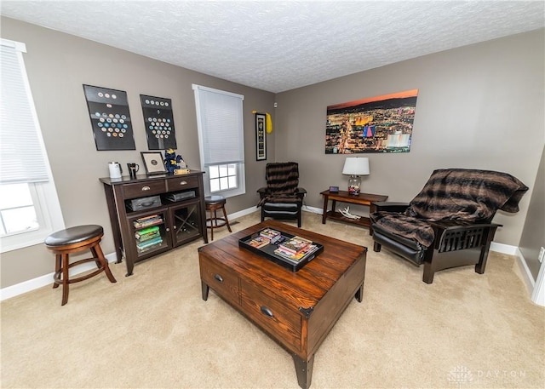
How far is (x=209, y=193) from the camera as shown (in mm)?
3330

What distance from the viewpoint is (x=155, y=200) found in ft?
7.45

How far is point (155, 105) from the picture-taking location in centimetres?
250

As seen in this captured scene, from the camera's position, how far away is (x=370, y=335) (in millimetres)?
1397

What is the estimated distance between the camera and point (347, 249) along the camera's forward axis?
1.60 meters

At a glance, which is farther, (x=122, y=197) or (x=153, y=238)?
(x=153, y=238)

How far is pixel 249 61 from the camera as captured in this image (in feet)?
8.50

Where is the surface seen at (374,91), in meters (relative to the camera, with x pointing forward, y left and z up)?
(3.00, -1.52, 1.53)

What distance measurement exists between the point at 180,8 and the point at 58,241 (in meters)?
2.13

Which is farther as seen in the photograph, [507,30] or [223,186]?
[223,186]

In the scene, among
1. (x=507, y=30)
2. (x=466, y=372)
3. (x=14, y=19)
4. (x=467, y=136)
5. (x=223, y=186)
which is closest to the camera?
(x=466, y=372)

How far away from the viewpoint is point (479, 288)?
6.03ft

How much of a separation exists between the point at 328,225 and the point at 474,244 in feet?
5.70

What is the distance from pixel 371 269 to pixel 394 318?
65 cm

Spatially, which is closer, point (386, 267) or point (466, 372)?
point (466, 372)

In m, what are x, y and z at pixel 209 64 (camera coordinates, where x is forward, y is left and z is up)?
(2.64, 0.83, 1.71)

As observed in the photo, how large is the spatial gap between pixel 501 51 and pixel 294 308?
3374 mm

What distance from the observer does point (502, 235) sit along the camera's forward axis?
2420mm

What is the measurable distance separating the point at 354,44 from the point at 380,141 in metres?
1.40

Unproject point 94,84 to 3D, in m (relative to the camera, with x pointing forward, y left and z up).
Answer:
(2.06, 1.83, 1.13)

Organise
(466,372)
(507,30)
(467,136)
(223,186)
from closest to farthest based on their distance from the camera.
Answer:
1. (466,372)
2. (507,30)
3. (467,136)
4. (223,186)

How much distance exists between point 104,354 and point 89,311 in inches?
20.7

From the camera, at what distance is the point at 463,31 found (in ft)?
6.59
